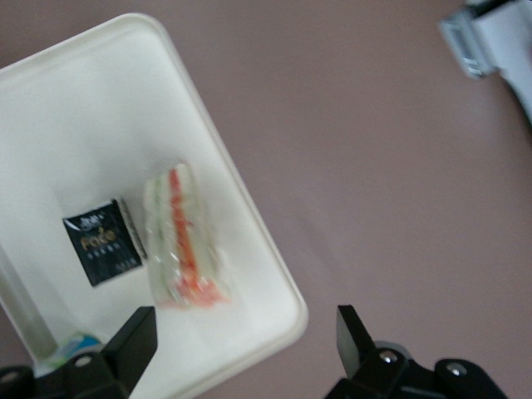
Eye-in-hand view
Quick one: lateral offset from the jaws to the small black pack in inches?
left: 5.9 inches
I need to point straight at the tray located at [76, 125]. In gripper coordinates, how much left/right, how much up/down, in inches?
left: 7.6 inches, then up: 4.2 inches
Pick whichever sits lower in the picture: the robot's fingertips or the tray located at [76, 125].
the robot's fingertips
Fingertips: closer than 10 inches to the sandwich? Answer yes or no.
yes
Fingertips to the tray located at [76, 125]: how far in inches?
about 11.4 inches
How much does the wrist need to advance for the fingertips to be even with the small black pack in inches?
about 6.0 inches
